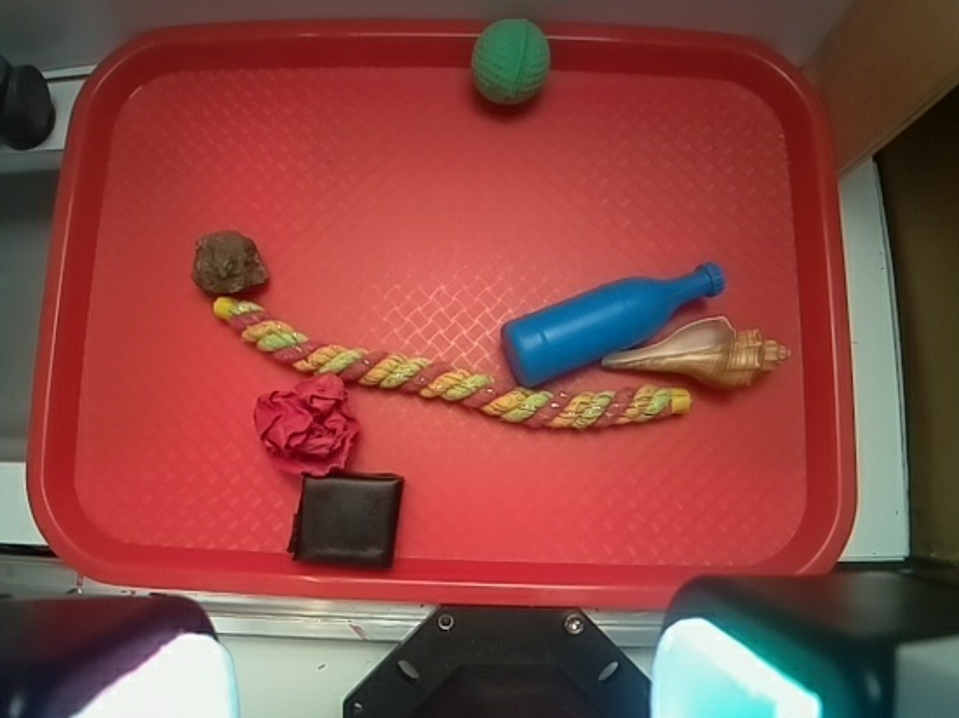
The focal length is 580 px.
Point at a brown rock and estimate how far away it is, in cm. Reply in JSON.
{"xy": [227, 261], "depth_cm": 29.4}
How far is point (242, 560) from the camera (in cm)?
28.7
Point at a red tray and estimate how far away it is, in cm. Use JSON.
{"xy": [416, 172], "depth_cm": 31.2}
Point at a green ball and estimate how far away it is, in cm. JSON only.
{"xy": [509, 61], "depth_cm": 28.7}
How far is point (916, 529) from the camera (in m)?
0.284
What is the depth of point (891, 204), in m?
0.301
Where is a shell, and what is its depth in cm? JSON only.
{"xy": [698, 355], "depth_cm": 27.9}
